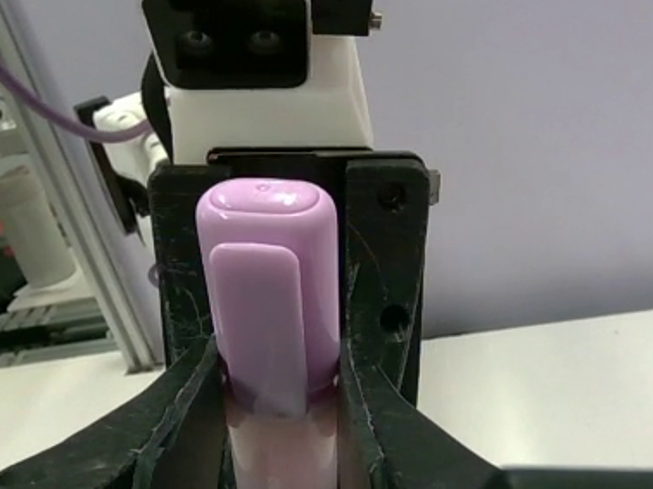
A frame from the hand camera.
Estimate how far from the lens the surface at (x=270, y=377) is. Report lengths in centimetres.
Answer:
About 12.6 cm.
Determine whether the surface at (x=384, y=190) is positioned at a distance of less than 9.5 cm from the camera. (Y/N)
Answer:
N.
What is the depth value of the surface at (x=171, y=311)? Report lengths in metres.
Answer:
About 0.175 m.
